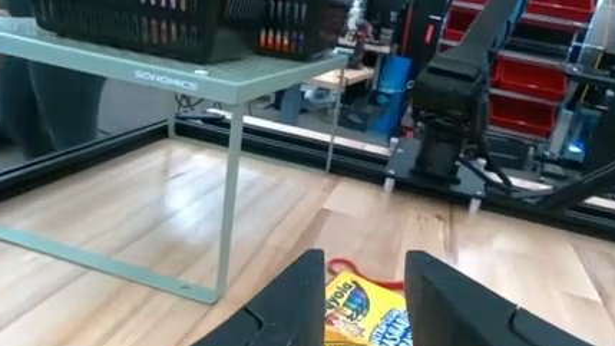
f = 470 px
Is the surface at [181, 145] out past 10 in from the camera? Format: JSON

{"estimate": true}

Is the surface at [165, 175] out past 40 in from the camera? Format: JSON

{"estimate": false}

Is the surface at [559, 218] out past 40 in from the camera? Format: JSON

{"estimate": false}

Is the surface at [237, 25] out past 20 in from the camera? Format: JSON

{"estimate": false}

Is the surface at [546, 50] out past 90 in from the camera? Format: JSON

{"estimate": true}

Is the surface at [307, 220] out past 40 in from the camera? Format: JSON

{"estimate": false}

